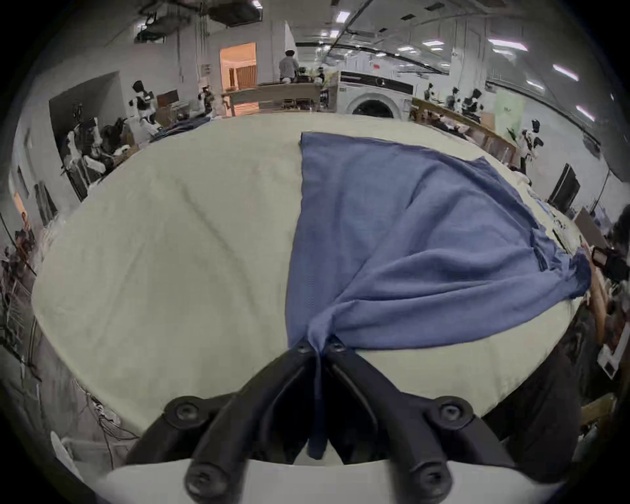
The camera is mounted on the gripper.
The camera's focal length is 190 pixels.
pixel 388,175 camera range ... 264 millimeters
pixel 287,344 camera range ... 120 millimeters
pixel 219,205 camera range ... 212 millimeters
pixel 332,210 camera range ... 208 millimeters
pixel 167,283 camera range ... 137 millimeters
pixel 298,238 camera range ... 180 millimeters
